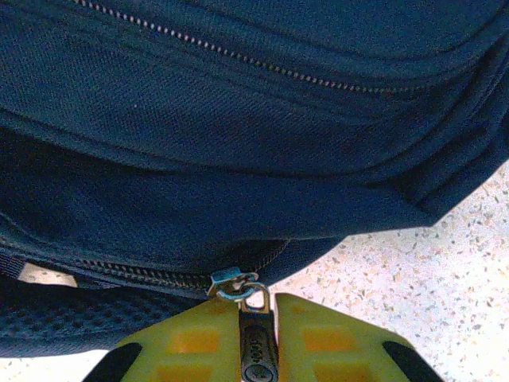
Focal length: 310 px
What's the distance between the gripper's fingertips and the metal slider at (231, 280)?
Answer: 1.4 cm
